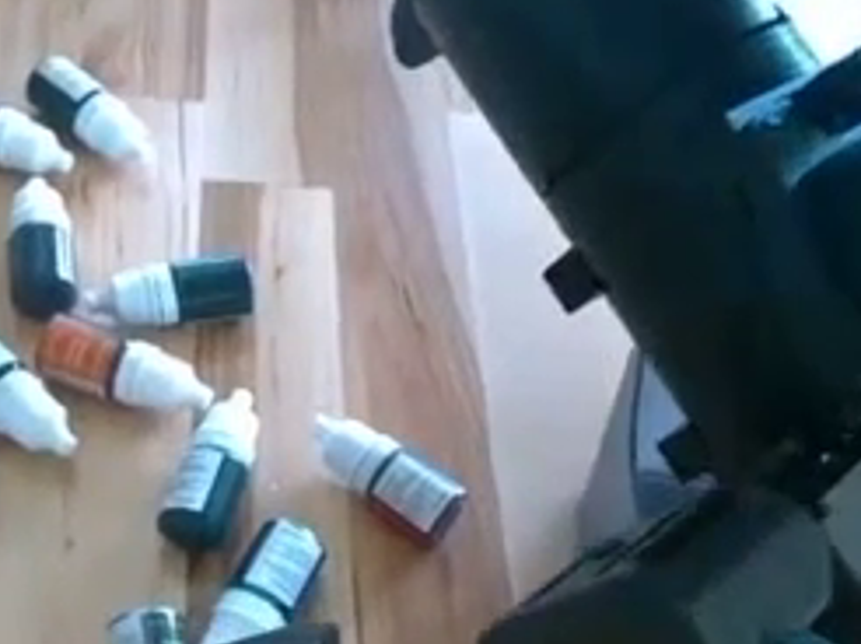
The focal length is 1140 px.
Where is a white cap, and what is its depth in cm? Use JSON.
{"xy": [159, 386], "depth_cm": 31.3}
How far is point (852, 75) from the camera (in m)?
0.20
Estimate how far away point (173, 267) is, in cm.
33.2
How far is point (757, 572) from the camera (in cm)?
15.6
